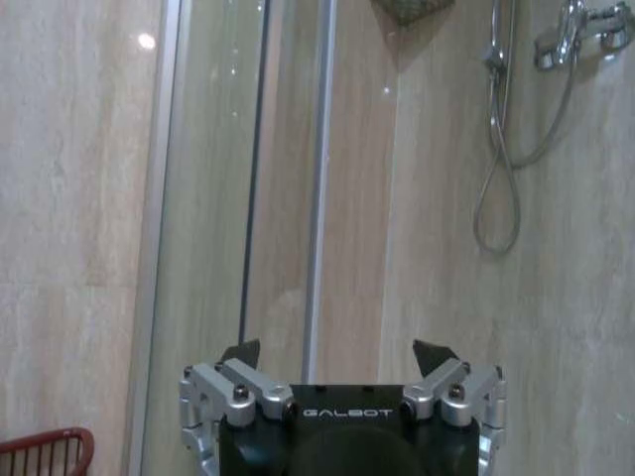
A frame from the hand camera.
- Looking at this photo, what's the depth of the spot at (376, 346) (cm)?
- Somewhere near 121.7 cm.
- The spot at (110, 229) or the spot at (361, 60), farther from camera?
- The farther one is the spot at (361, 60).
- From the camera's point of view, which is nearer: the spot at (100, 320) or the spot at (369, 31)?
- It looks like the spot at (100, 320) is nearer.
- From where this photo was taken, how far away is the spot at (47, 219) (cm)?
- It's roughly 58.0 cm from the lens.
